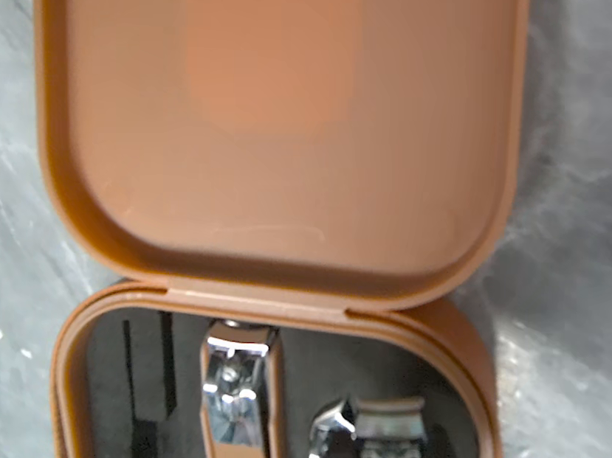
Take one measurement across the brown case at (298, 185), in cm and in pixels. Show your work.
True size ≈ 10.9 cm
Opposite edges: (47, 185), (514, 185)
Size in pixels = 514 - 47 = 467 px
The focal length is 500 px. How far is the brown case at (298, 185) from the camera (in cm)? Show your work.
Depth = focal length * true size / size in pixels = 500 * 10.9 / 467 = 11.7 cm
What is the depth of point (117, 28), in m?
0.117
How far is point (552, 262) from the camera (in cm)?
11.3
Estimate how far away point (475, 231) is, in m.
0.110
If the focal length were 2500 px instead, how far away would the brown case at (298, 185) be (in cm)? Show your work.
Depth = focal length * true size / size in pixels = 2500 * 10.9 / 467 = 58.4 cm
